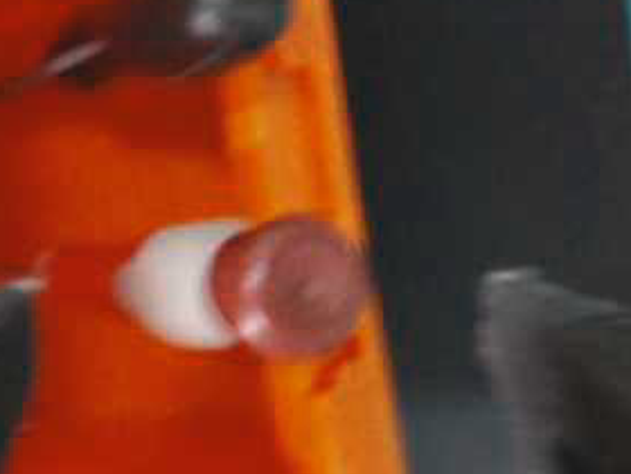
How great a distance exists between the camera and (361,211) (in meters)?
0.423

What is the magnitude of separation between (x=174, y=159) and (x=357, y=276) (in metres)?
0.123

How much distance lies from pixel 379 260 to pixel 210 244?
0.219 metres

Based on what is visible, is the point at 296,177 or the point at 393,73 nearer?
the point at 296,177

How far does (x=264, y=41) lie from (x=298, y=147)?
0.032m

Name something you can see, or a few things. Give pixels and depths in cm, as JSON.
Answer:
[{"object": "red screwdriver", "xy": [244, 283], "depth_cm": 18.3}]

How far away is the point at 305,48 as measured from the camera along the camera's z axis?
217 millimetres

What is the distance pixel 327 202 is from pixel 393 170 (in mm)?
195

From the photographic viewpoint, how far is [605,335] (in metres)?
0.128

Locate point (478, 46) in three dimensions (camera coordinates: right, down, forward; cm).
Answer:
(4.3, -5.1, 38.2)

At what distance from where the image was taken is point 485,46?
38.0cm

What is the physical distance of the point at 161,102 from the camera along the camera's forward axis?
0.304 metres

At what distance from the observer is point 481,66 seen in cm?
38.3

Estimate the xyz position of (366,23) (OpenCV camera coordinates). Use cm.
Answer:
(1.4, -6.1, 41.1)

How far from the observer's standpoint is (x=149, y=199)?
1.029 ft

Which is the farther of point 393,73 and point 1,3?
point 393,73

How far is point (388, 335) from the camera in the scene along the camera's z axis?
1.385 feet
